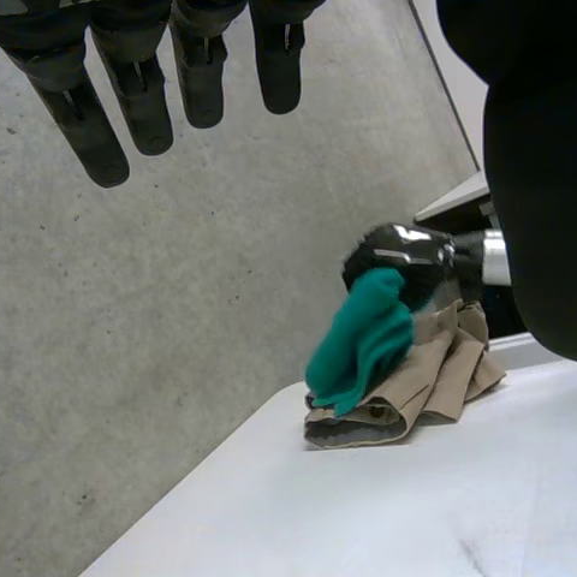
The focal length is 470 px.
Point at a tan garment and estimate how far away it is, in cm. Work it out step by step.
Position in the image: (446, 369)
Edge pixels: (328, 448), (487, 332)
Size in the image = sqrt((487 - 328)**2 + (448 - 332)**2) = 197 px
Physical size ~ 26.4 cm
Depth = focal length * physical size / size in the image = 470 * 26.4 / 197 = 63.0 cm
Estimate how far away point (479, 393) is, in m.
0.57
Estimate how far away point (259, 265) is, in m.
1.03
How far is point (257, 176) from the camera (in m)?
1.11
